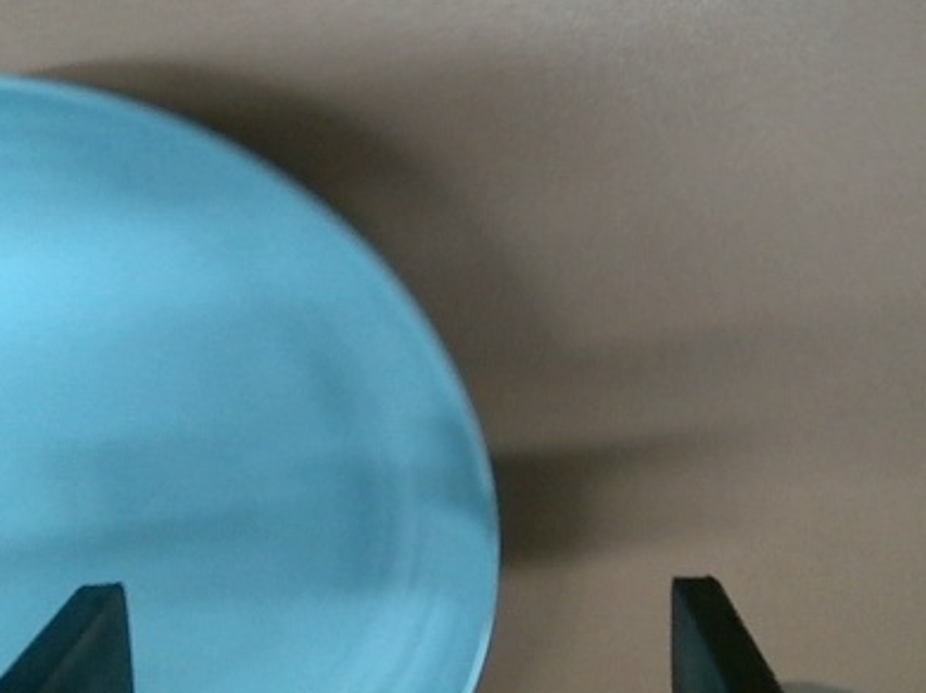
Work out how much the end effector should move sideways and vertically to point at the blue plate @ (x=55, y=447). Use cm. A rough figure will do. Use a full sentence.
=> The end effector points straight at the blue plate @ (x=55, y=447) after shifting 8cm left and 1cm up.
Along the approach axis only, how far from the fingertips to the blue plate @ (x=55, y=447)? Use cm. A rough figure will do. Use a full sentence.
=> The forward distance from the fingertips along the approach axis to the blue plate @ (x=55, y=447) is 5cm.
